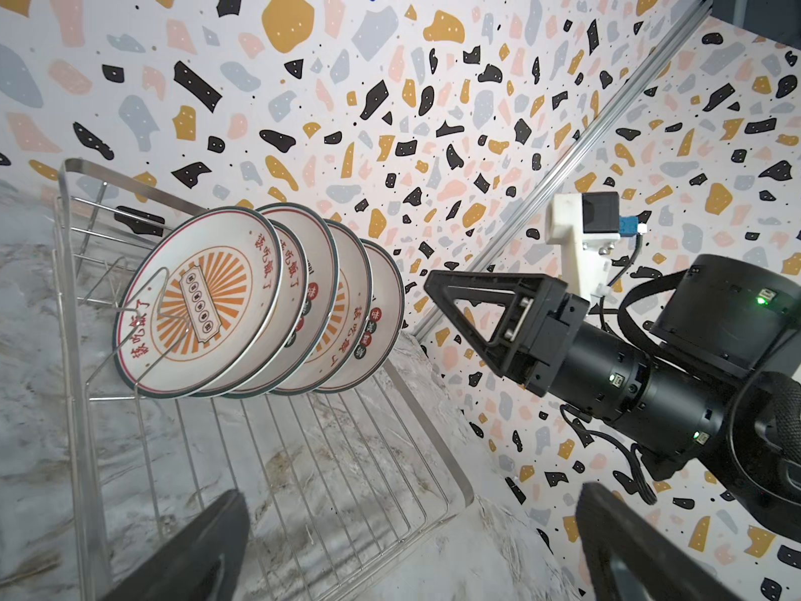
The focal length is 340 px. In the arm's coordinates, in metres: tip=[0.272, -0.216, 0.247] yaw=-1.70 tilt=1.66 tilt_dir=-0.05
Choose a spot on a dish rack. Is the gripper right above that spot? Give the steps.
Dish rack: pixel (342, 466)
Going straight down, the gripper lands: below the image
Offset right in the image ≈ 0.081 m
Offset up in the image ≈ 0.267 m
Image right, in the arm's axes = (cos(yaw), sin(yaw)) = (cos(-1.70), sin(-1.70)) = (-0.129, -0.992)
Image up, in the arm's axes = (-sin(yaw), cos(yaw)) = (0.992, -0.129)
Move = offset right * image right + offset up * image up = 0.081 * (-0.129, -0.992) + 0.267 * (0.992, -0.129) = (0.254, -0.115) m
Goal = tip + move = (0.272, -0.216) + (0.254, -0.115) = (0.526, -0.331) m
Length of the move = sqrt(0.254^2 + (-0.115)^2) = 0.279 m
Lined up (within 0.02 m)? 0.279 >= 0.02, so no
